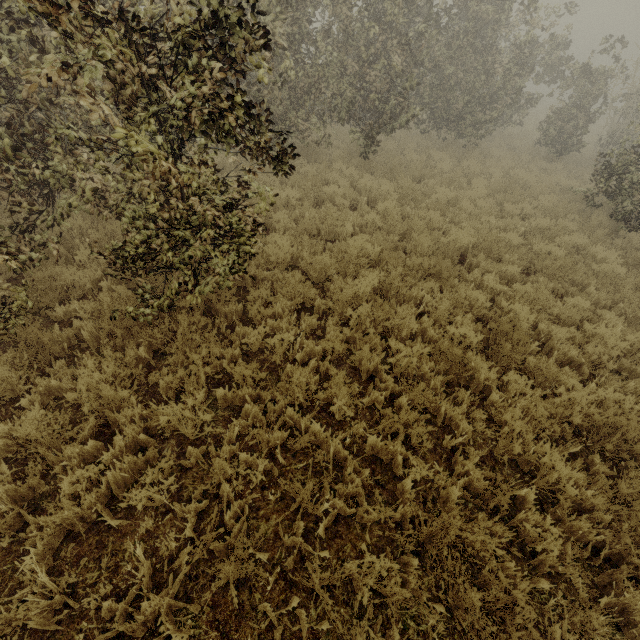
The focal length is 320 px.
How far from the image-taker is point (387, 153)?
1182 centimetres

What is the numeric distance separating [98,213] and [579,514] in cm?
790

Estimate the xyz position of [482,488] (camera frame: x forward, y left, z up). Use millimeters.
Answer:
(3520, -1787, -1853)

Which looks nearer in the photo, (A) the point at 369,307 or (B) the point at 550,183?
(A) the point at 369,307

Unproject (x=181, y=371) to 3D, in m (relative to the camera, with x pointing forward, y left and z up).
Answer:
(3.72, 1.61, -0.60)

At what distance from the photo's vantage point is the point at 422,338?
5410mm

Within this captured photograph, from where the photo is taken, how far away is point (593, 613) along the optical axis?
2688mm

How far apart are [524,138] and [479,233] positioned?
47.9 ft

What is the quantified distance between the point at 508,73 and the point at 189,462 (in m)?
16.3

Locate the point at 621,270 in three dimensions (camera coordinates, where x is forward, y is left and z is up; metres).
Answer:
(7.08, -6.67, 1.09)

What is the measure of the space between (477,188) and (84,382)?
38.1ft

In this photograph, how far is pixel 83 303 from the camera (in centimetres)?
482

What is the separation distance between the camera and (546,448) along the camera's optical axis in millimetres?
3680

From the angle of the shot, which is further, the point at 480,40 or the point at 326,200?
the point at 480,40

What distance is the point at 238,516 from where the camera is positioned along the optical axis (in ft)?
10.5

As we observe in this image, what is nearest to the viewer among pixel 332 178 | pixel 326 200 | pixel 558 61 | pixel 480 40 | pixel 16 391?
pixel 16 391

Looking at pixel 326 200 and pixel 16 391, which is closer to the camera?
pixel 16 391

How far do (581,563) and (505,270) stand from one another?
5.42m

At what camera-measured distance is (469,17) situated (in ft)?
35.2

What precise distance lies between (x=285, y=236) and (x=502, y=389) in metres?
4.86

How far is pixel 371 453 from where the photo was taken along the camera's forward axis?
3.85 metres

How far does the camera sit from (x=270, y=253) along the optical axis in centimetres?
604

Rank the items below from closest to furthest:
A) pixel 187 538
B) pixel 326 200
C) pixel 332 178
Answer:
1. pixel 187 538
2. pixel 326 200
3. pixel 332 178
